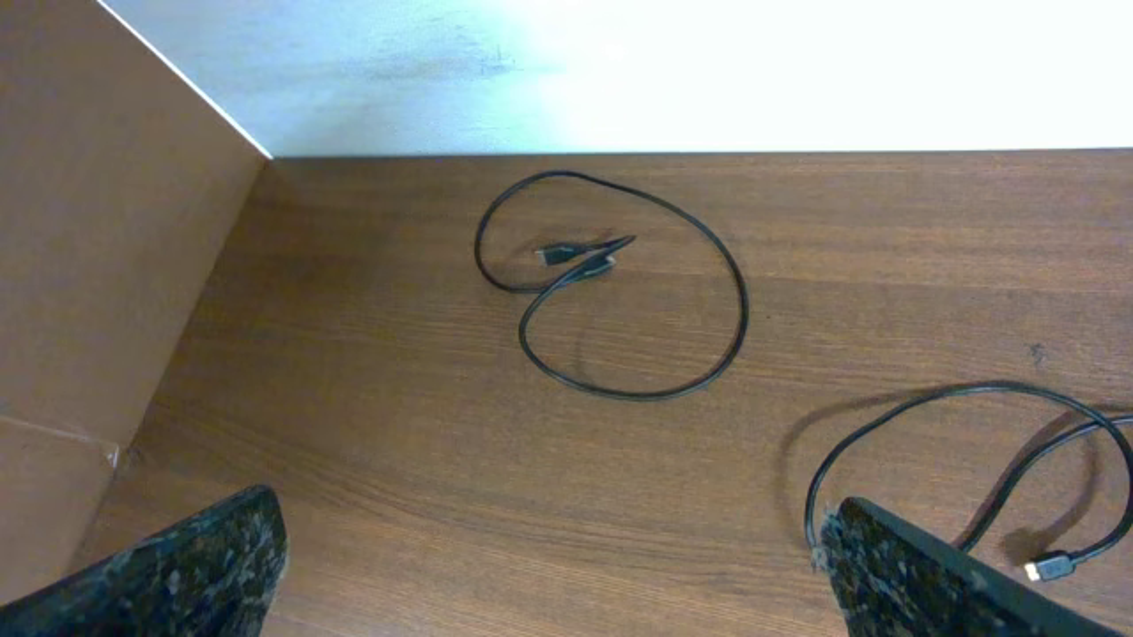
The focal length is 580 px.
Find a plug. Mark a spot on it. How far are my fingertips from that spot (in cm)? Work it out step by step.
Where the fingertips would meet: pixel (562, 522), depth ≈ 9.5 cm
Plug: pixel (1052, 565), depth ≈ 38.8 cm
Ahead = object depth − fingertip depth = 38.8 − 9.5 = 29.3 cm
Right of the fingertips ≈ 33.2 cm
Down from the fingertips ≈ 13.4 cm
Straight-line distance = √(ahead² + right² + down²) = √(29.3² + 33.2² + 13.4²) = 46.3 cm
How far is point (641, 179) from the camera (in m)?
0.62
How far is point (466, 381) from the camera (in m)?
0.57
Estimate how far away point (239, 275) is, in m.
0.72
